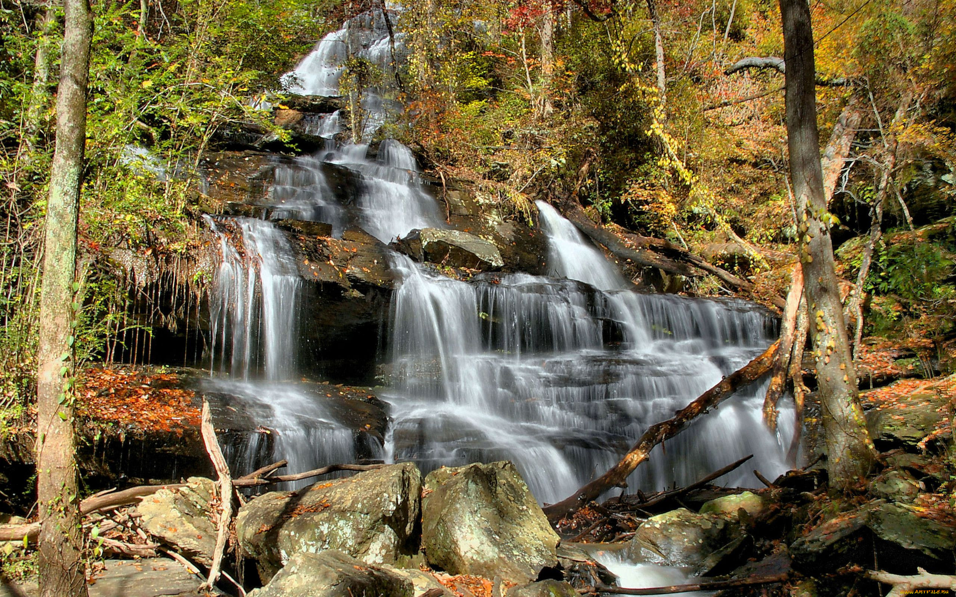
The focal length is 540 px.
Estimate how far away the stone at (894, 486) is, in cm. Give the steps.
Edge pixels: (871, 481), (918, 493)
Real size ≈ 37.9 cm
Size in pixels = √((918 - 871)² + (493 - 481)²) = 49 px
Depth = focal length · real size / size in pixels = 540 · 37.9 / 49 = 417.7 cm
